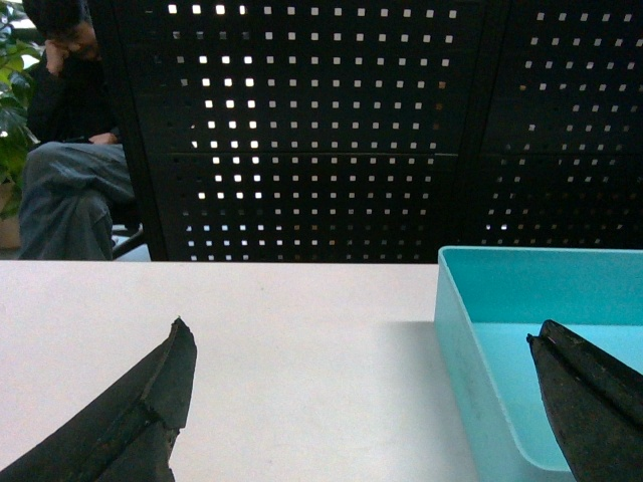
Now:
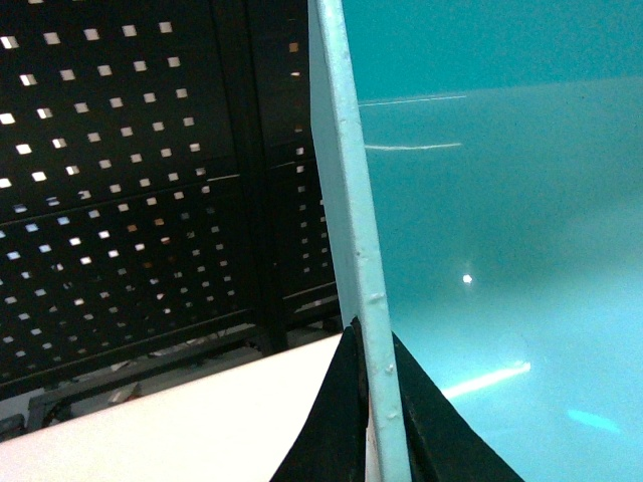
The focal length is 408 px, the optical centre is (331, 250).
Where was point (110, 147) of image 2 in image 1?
[383, 113]
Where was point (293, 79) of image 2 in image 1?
[521, 87]
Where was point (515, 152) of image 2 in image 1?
out of view
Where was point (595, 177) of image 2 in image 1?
out of view
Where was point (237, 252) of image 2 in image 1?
[437, 219]
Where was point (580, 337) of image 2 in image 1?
out of view
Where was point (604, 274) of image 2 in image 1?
out of view
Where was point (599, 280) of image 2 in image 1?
out of view
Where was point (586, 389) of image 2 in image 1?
out of view
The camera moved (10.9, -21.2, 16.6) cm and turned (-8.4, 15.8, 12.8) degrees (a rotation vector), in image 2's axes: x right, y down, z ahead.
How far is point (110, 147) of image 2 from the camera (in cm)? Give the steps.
Match in image 1: (383, 113)
Lens distortion: small
Without the rotation = (383, 113) rotated by (8.4, -15.8, -12.8) degrees = (229, 44)
Parallax in x = 229 - 110 = 119 px
Pixels from centre = 229 - 331 = -102 px
Depth = (focal length · move right - pixels from centre · move ahead) / parallax = (408 · 10.9 - (-102) · 16.6) / 119 = (4447.2 - (-1693.2)) / 119 = 6140.4 / 119 = 51.6 cm
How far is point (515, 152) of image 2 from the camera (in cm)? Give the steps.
Match in image 1: out of view, so can't triangulate
Estimated depth ≈ 18.0 cm
